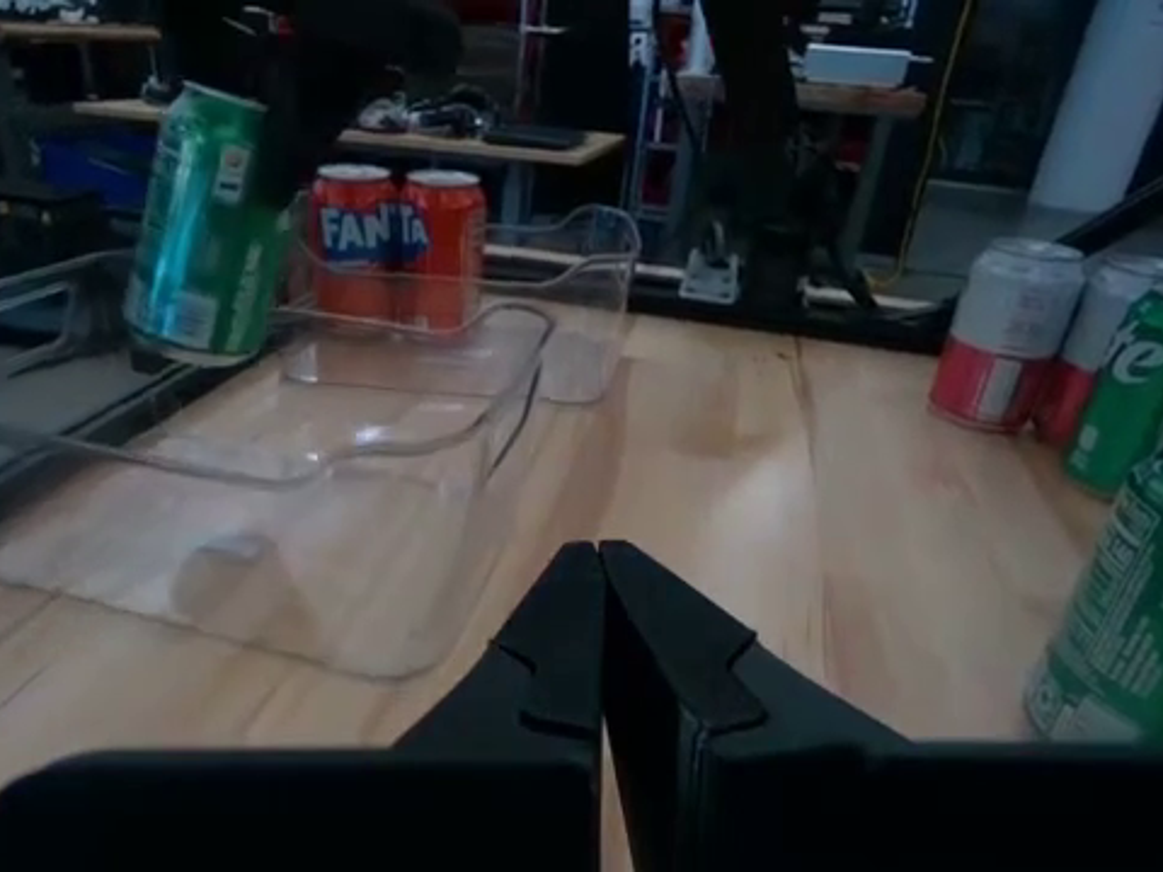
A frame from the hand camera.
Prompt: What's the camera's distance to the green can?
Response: 13.7 inches.

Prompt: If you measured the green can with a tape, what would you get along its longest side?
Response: 4.7 inches.

